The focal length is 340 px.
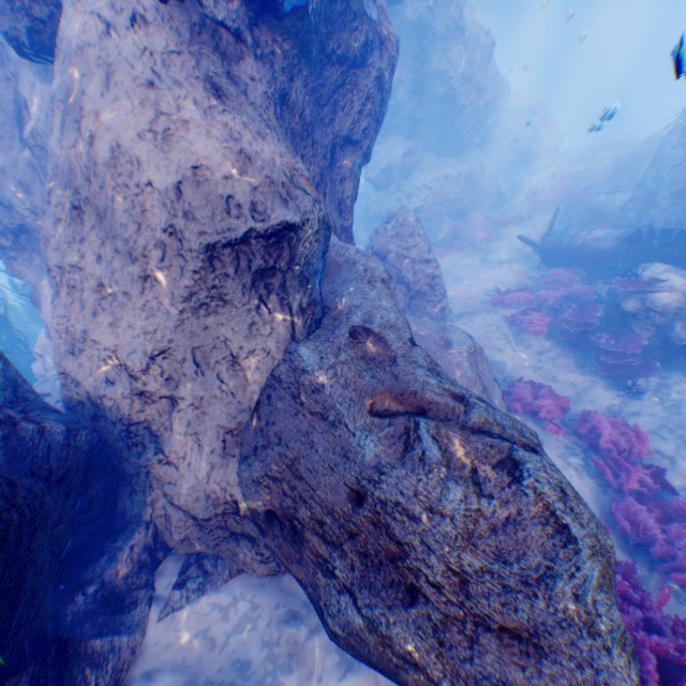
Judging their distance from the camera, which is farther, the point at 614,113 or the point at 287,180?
the point at 614,113

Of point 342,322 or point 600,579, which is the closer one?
point 600,579

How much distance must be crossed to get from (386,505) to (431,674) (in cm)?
125

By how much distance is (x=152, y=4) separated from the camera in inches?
169

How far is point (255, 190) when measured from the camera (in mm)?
4355

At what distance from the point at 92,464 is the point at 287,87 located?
650cm

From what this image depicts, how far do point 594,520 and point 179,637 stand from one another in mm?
4570

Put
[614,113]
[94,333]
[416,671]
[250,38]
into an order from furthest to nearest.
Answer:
[614,113] > [250,38] > [94,333] > [416,671]

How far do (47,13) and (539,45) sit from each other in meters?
57.7

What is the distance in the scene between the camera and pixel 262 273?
4535 mm

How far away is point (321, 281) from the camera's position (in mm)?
5988

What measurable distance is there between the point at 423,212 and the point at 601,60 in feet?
147

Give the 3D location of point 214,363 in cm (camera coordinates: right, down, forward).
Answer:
(-166, 27, 445)

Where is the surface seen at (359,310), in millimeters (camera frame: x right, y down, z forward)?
(260, -512, 5371)

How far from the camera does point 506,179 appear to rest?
26.5 meters

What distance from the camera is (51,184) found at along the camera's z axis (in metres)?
4.68

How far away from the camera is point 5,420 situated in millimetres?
3436

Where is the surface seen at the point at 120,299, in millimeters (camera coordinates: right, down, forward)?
(-2824, -551, 4355)

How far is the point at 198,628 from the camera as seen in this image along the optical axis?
408 cm

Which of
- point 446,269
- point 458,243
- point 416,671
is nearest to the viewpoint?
point 416,671

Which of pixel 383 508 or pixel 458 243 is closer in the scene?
pixel 383 508

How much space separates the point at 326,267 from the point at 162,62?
3.45 m

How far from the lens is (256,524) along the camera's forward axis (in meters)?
4.18
